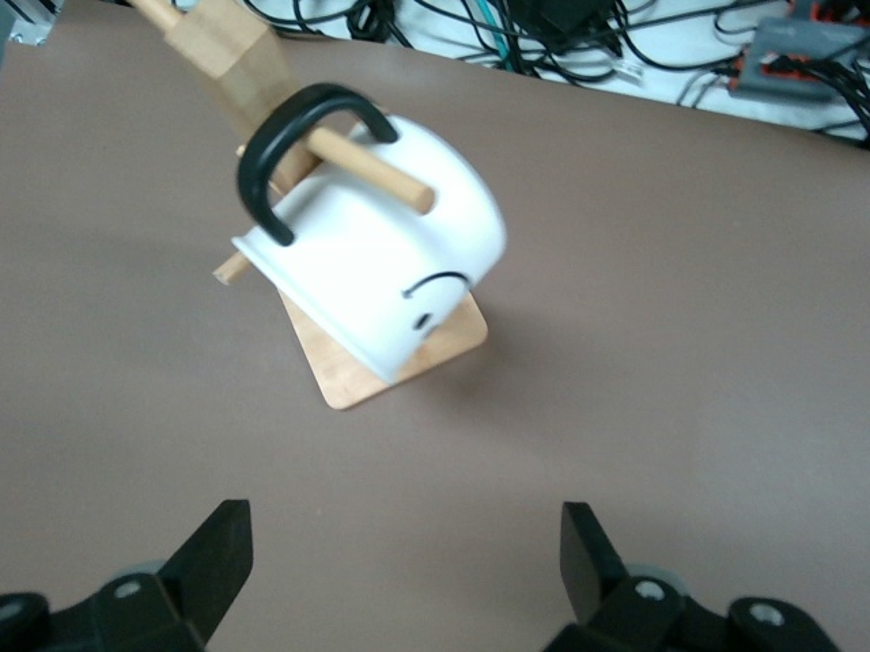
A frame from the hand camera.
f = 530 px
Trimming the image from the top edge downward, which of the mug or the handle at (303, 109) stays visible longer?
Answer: the mug
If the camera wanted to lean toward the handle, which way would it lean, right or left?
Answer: left
